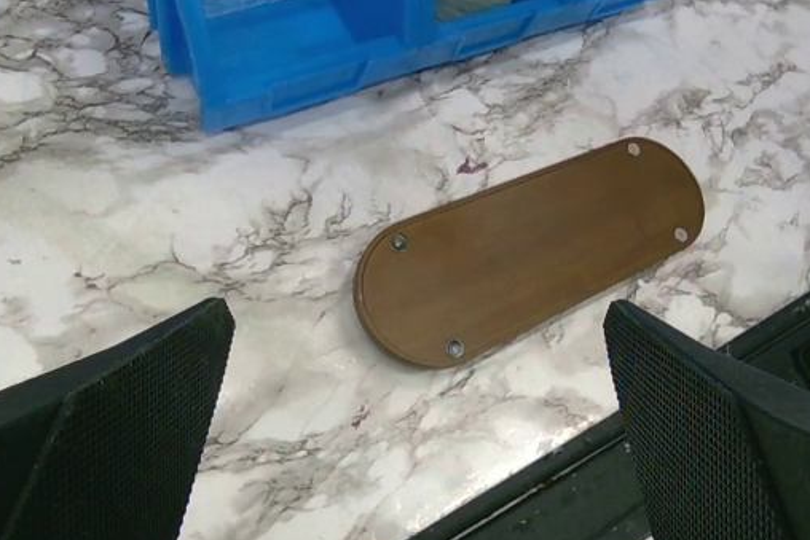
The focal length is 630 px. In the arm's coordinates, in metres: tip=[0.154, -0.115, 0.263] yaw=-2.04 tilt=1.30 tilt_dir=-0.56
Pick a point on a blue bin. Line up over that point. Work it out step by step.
Blue bin: pixel (278, 39)
Going straight down, the gripper lands at: (292, 429)
Gap right in the image: about -0.039 m
Gap up in the image: about 0.275 m
Image right, in the arm's axes = (cos(yaw), sin(yaw)) = (cos(-2.04), sin(-2.04)) = (-0.452, -0.892)
Image up, in the arm's axes = (-sin(yaw), cos(yaw)) = (0.892, -0.452)
Move = gap right * image right + gap up * image up = -0.039 * (-0.452, -0.892) + 0.275 * (0.892, -0.452) = (0.263, -0.090) m
New position = tip + move = (0.154, -0.115) + (0.263, -0.090) = (0.417, -0.205) m
Length of the move = sqrt(0.263^2 + (-0.090)^2) = 0.278 m
Lined up before moving (within 0.02 m)? 0.278 >= 0.02, so no
